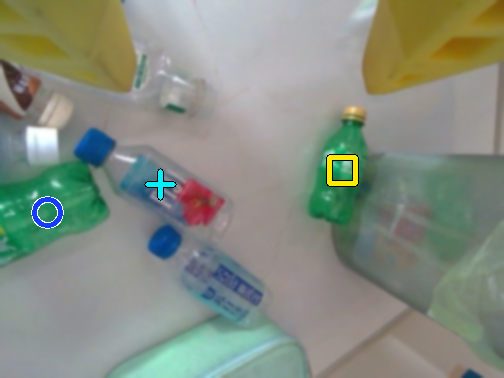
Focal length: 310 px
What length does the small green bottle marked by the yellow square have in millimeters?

146 millimetres

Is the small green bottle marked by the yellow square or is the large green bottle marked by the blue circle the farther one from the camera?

the small green bottle

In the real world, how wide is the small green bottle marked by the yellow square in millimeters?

59 millimetres

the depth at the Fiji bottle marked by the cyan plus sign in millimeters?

284 millimetres

